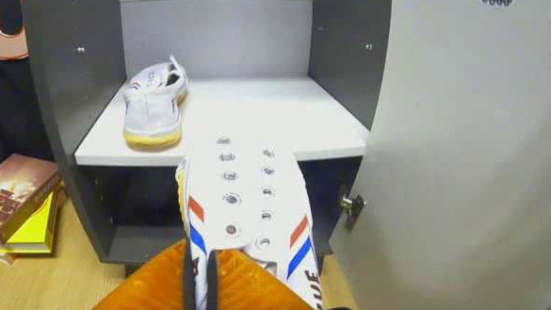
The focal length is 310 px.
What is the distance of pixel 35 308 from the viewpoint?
0.351 meters

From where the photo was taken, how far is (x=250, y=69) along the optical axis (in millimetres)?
542

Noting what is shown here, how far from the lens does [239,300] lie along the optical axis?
0.099 m

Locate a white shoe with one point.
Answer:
(250, 206)

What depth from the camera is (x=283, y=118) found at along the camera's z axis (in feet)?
1.359

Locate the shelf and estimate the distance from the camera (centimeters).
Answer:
[288, 125], 39.7 centimeters

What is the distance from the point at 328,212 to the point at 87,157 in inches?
14.81

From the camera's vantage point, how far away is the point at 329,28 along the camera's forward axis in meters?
0.446

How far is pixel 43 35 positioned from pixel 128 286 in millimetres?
258

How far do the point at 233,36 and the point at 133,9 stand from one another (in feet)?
0.598

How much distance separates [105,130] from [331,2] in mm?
391

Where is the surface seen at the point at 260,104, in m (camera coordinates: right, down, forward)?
(-0.021, -0.085, 0.446)

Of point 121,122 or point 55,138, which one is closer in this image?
point 55,138

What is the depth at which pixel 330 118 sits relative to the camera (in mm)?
421

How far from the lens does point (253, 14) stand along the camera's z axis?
0.477 metres

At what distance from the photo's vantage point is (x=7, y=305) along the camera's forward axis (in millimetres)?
328

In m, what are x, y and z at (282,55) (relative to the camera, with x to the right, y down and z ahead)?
(0.018, -0.206, 0.537)

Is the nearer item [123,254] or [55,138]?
[55,138]

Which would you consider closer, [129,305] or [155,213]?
[129,305]

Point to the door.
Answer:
(485, 139)
